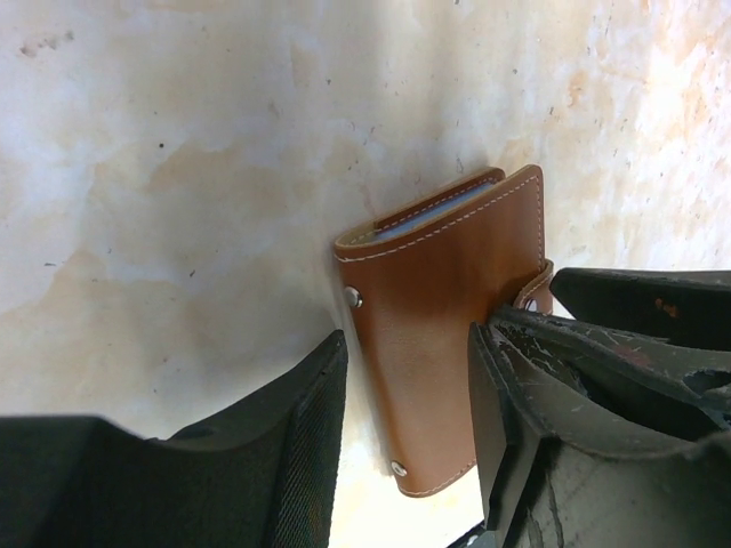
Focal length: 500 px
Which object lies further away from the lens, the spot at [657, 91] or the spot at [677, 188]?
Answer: spot at [677, 188]
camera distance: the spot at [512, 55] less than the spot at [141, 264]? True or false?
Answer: False.
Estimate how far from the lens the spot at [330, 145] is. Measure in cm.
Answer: 13
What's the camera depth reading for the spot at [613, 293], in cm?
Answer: 16
